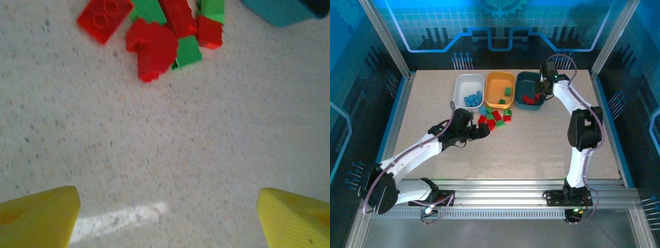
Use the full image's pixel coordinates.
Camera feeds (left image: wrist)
**How far back from the lens is the teal tray at pixel (x=278, y=13), in centimetres?**
29.7 centimetres

**Tell me if the point at (x=201, y=64) is beyond 50 centimetres from the camera.**
no

**In this image, is the point at (x=128, y=162) over 12 centimetres away from the camera?**
yes

**How far does the camera sit from the point at (x=179, y=144), in centimetres?**
24.9 centimetres

**Depth reading at the point at (x=277, y=229), in centimetres?**
7.8 centimetres

**How far is the point at (x=202, y=54) to the point at (x=201, y=64), in centimetres?**
1.5 centimetres

**is the camera less than 20 centimetres away from the point at (x=202, y=54)**
no

